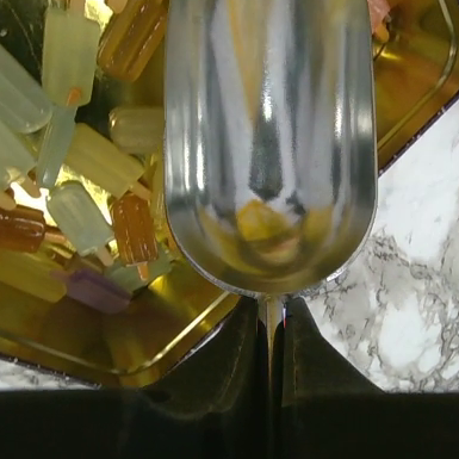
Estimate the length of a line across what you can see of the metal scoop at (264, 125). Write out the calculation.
True span ≈ 5.5 cm
Endpoints: (166, 125), (374, 125)
Span in pixels = 374 − 166 = 208 px
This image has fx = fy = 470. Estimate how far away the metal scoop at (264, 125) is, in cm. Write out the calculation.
Depth = focal length × true span ÷ span in pixels = 470 × 5.5 ÷ 208 = 12.4 cm
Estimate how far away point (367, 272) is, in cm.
27.7
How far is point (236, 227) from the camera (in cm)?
12.3
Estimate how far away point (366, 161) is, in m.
0.126
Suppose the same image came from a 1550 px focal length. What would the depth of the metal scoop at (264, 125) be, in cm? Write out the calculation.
Depth = focal length × true span ÷ span in pixels = 1550 × 5.5 ÷ 208 = 41.0 cm
